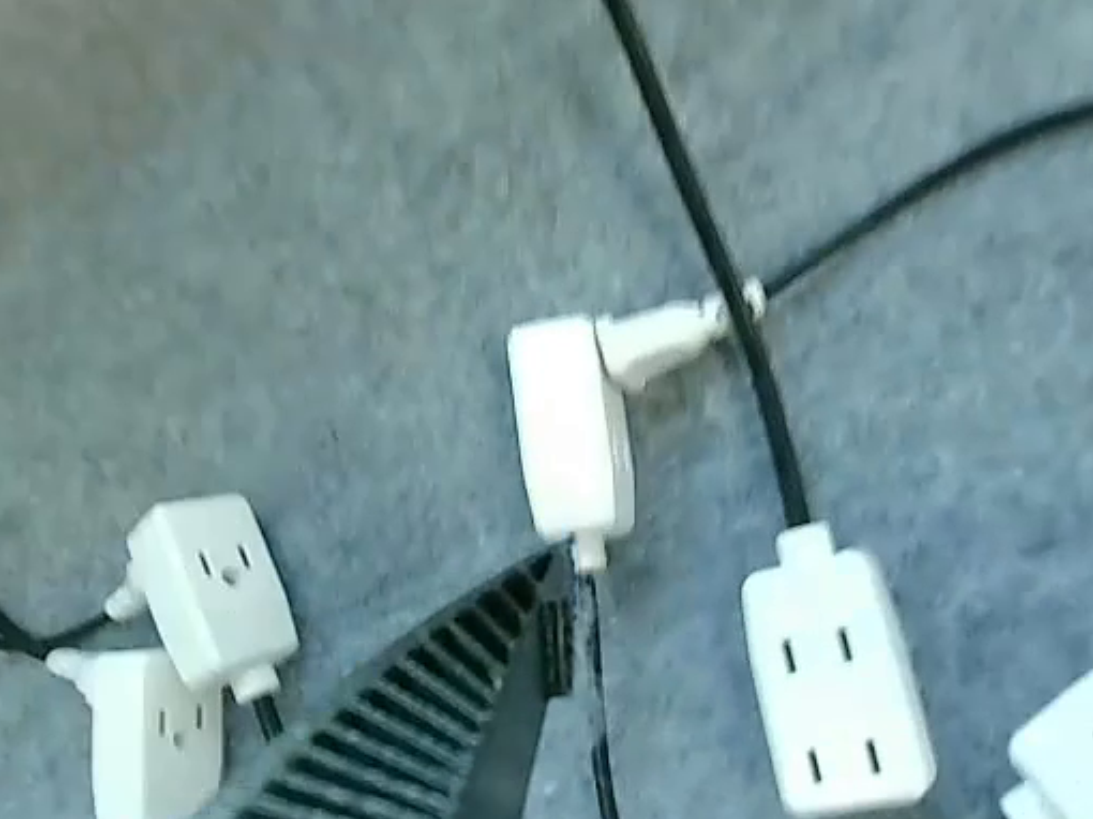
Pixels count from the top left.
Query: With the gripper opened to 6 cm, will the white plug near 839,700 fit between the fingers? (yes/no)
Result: Yes.
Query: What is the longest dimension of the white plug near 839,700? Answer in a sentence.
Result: The longest measurement of the white plug near 839,700 is around 6.0 cm.
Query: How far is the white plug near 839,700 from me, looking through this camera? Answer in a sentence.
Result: The camera is separated from the white plug near 839,700 by 20.8 cm.
